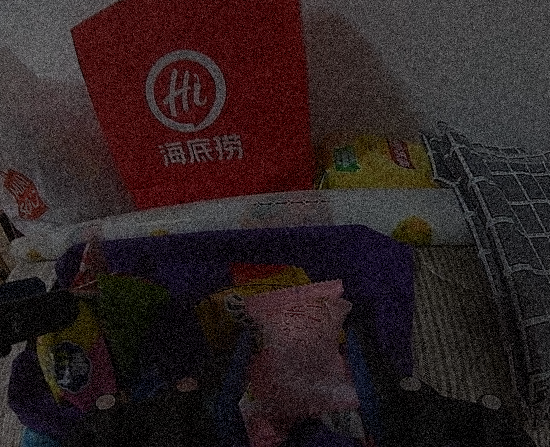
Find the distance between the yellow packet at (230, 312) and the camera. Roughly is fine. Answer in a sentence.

The distance from the camera to the yellow packet at (230, 312) is 6 in.

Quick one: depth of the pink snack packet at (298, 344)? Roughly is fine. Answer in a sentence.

The image puts the pink snack packet at (298, 344) at a depth of 5 in.

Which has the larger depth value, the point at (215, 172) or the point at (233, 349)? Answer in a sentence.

When the point at (215, 172) and the point at (233, 349) are compared by camera distance, the farther is the point at (215, 172).

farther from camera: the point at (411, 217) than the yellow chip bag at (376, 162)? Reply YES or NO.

NO

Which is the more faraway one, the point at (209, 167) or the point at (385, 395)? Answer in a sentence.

Checking the point at (209, 167) against the point at (385, 395), the farther from the camera turns out to be the point at (209, 167).

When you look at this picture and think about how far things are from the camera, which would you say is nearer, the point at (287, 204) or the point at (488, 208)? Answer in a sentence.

Looking at the point at (287, 204) and the point at (488, 208), the camera sits closer to the point at (488, 208).

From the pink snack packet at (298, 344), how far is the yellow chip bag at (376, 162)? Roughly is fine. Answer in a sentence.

distance from the pink snack packet at (298, 344) to the yellow chip bag at (376, 162) is roughly 9 in

